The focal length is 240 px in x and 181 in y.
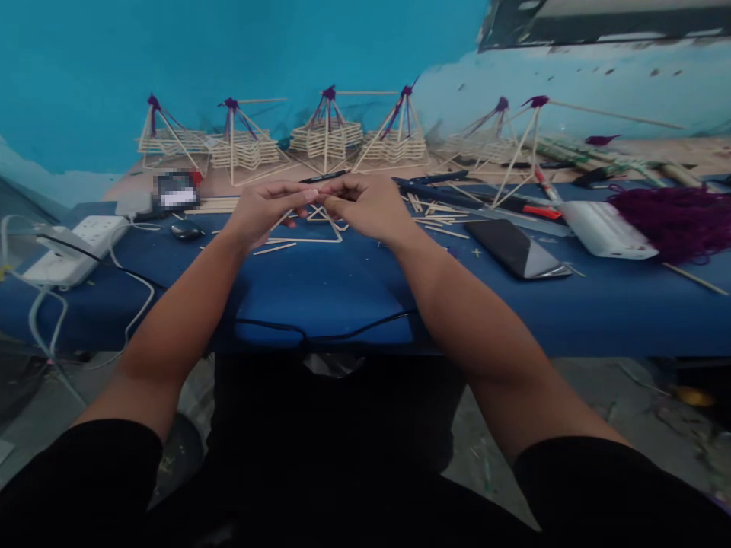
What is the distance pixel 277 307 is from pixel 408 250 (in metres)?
0.190

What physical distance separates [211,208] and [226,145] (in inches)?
7.95

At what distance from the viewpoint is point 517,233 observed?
1.673 ft

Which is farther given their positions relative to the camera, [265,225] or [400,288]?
[400,288]

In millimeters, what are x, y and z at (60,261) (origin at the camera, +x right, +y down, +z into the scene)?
(-464, -27, 262)

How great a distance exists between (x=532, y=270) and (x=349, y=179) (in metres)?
0.316

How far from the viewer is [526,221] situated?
21.07 inches

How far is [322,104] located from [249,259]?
0.478m

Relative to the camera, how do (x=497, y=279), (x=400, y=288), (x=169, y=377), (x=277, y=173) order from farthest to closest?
(x=277, y=173) > (x=497, y=279) > (x=400, y=288) > (x=169, y=377)

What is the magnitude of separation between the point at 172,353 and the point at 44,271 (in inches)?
11.51

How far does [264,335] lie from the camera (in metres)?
0.331

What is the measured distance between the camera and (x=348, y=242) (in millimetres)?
418

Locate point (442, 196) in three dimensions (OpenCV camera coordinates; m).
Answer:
(0.136, -0.195, 0.534)

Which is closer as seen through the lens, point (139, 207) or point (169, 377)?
point (169, 377)

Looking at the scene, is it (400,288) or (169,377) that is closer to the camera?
(169,377)

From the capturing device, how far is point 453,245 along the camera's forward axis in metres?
0.461

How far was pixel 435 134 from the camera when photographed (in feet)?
2.431

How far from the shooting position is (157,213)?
39.1 cm

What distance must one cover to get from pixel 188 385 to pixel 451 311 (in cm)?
112.0

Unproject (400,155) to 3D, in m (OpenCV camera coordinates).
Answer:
(0.070, -0.348, 0.589)

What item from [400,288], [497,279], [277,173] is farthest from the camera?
[277,173]

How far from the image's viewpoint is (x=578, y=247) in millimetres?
520

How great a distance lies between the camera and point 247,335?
326 mm
